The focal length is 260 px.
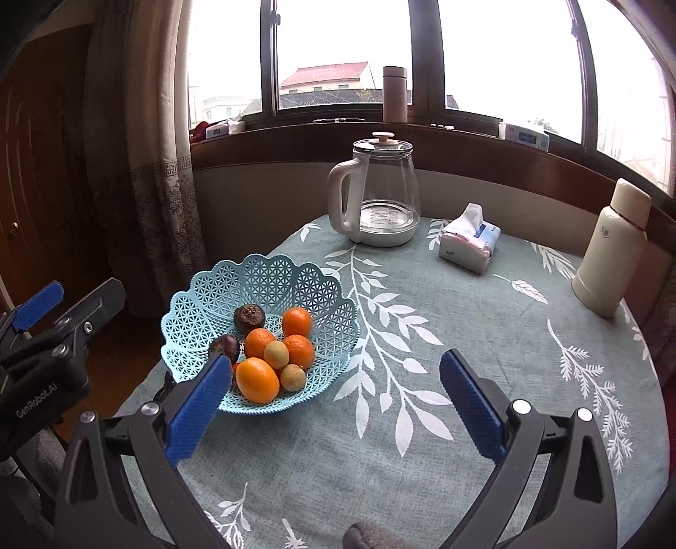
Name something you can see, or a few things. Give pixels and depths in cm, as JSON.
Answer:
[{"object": "leaf-print tablecloth", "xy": [465, 338], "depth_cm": 29.6}, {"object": "light blue lattice basket", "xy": [271, 275], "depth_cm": 34.3}]

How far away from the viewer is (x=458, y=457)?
17.8cm

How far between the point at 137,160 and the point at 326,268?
3.105 ft

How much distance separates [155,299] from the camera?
48.99 inches

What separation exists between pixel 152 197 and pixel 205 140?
32.2 centimetres

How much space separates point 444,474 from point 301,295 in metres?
0.268

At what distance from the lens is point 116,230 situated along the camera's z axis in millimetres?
1010

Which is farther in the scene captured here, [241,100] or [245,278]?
[241,100]

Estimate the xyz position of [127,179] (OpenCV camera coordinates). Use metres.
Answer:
(-0.981, -0.470, 0.862)

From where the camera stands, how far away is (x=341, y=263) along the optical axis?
431mm

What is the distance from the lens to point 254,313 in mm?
302

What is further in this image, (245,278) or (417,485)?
(245,278)

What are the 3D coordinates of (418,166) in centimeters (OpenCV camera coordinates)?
(21.0, -28.7, 59.5)

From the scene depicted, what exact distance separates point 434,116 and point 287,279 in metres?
0.654

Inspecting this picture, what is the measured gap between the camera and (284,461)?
0.184m

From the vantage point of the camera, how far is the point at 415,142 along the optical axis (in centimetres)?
56.6

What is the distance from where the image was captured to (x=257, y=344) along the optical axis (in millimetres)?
249

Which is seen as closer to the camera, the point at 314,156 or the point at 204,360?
the point at 204,360
